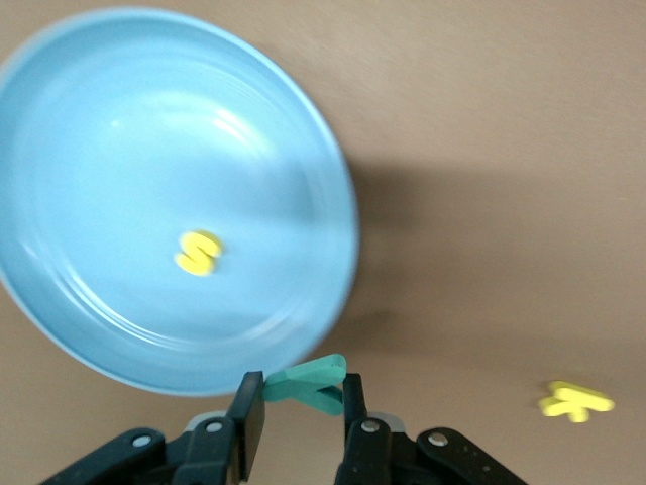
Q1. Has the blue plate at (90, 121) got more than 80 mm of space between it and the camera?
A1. yes

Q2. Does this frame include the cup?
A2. no

